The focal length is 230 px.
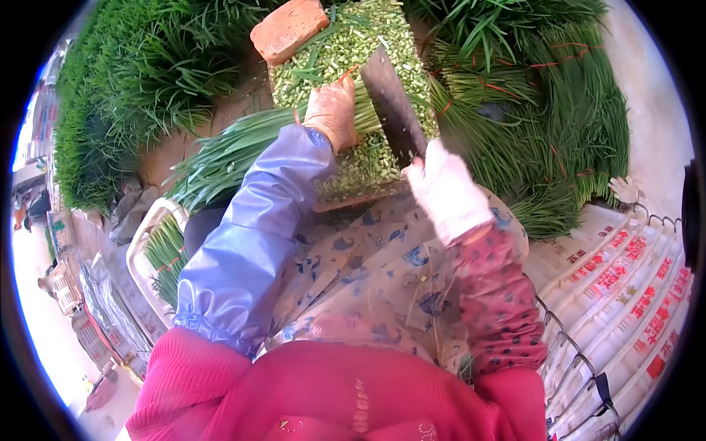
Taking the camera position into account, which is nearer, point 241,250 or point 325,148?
point 241,250

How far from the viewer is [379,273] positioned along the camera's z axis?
0.387 meters

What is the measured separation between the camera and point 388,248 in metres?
0.403

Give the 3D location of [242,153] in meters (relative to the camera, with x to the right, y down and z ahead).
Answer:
(-0.194, -0.107, 0.344)

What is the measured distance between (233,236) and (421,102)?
1.258 feet

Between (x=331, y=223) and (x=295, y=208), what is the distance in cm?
43.4

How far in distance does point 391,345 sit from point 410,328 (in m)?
0.074

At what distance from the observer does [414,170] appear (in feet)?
0.921

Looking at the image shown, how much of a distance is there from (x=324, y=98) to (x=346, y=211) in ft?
1.524

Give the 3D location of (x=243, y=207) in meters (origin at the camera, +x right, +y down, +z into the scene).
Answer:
(-0.132, -0.009, 0.243)

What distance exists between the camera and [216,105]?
2.163 ft

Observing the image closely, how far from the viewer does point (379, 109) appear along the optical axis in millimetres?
350

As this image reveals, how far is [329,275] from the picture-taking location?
448mm

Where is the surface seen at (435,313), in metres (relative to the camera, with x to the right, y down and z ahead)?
(0.133, 0.163, 0.331)

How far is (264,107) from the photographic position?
2.197 ft

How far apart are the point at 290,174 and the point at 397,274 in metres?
0.241

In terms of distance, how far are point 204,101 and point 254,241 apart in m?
0.775

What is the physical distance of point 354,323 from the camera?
30.9 cm

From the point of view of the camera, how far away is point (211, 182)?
35.0cm

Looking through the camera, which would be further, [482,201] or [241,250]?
[482,201]
